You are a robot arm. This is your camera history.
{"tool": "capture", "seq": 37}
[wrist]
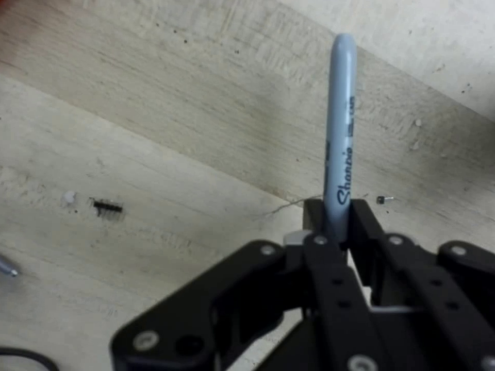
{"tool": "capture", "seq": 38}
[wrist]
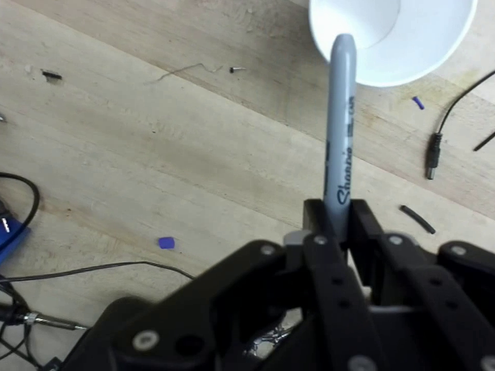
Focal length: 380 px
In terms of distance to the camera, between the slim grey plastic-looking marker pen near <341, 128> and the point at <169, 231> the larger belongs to the point at <169, 231>.
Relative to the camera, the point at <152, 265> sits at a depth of 0.43m.
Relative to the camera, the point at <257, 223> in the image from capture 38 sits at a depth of 0.39m.
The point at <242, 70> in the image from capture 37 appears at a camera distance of 0.20m.
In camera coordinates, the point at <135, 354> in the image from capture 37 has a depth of 0.08m.
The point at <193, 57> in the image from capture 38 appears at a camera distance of 0.33m.
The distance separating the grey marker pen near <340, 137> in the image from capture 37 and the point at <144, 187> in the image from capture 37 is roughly 0.12m.
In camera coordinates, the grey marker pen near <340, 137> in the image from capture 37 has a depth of 0.15m.
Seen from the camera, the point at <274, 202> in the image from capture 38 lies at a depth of 0.38m.
